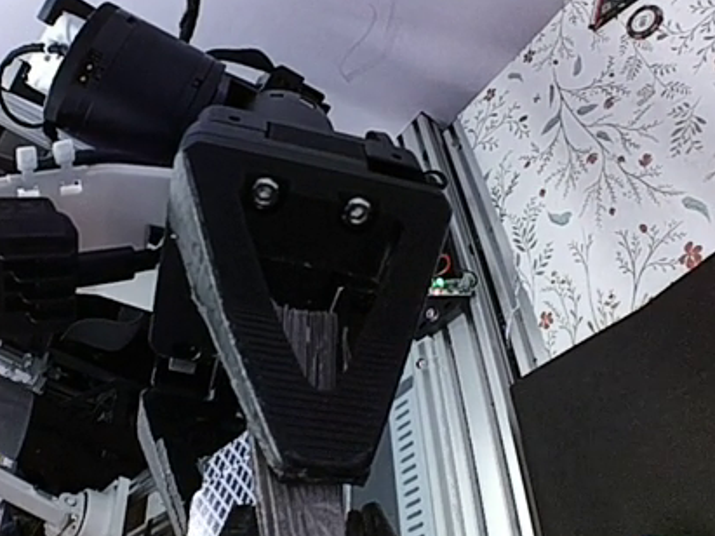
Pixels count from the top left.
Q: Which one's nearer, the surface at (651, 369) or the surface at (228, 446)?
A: The surface at (228, 446).
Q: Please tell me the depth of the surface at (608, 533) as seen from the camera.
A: 0.329 m.
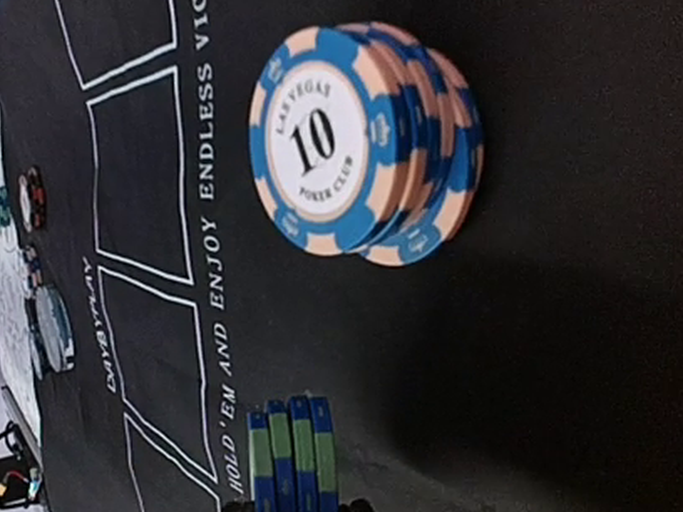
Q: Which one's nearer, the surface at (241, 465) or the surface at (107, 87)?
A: The surface at (241, 465).
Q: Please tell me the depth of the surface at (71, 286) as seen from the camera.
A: 0.308 m.
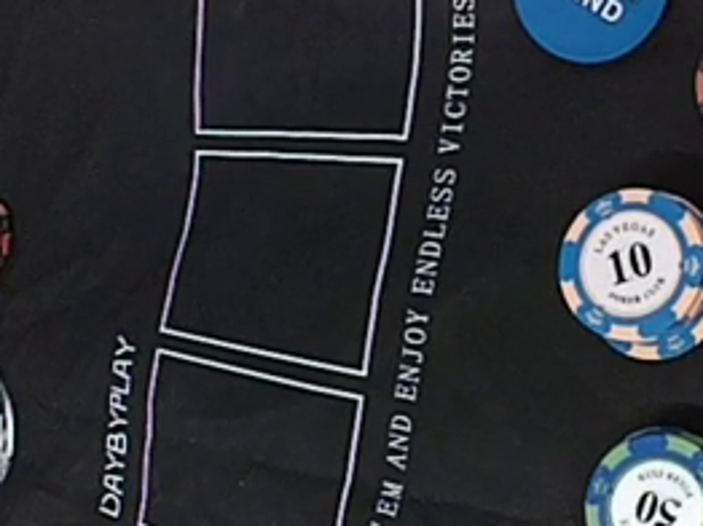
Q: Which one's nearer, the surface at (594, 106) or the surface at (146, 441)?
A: The surface at (594, 106).
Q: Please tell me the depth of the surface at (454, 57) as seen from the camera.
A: 0.286 m.
